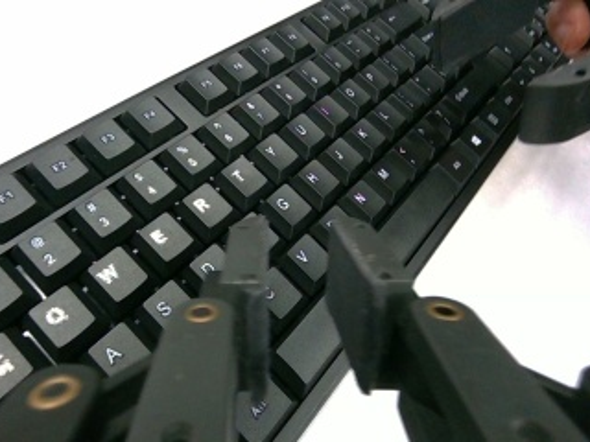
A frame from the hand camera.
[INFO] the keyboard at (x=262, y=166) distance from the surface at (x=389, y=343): 3.7 in
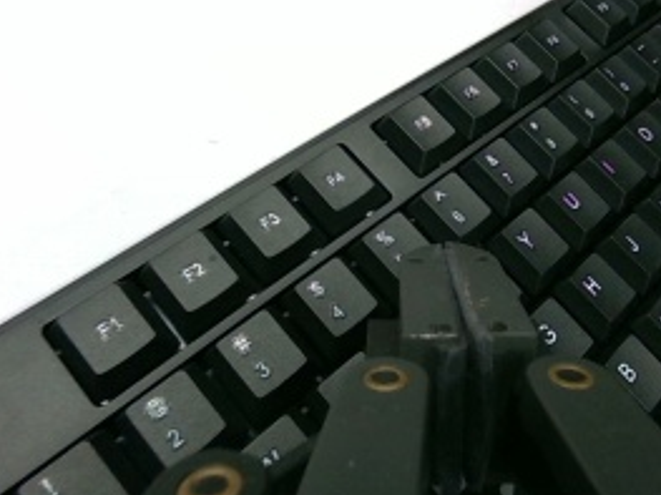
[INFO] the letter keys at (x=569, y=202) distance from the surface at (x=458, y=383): 3.0 in
